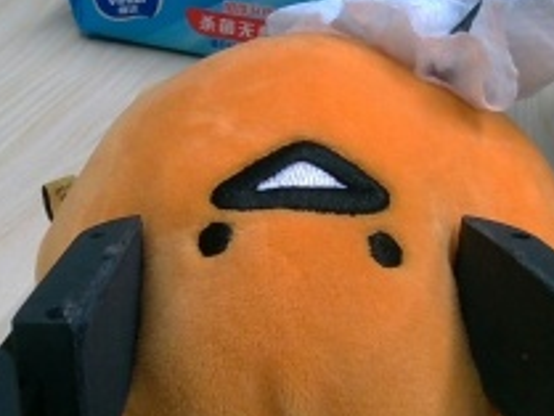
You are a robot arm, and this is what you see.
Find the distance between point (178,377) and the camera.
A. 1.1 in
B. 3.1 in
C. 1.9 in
B

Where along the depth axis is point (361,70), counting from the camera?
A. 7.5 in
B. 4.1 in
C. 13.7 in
B

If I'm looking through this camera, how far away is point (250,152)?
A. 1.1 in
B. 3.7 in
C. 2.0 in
B

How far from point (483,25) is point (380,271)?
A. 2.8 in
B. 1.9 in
A

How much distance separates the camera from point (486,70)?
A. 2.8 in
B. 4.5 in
B

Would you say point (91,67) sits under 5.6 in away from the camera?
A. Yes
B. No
B

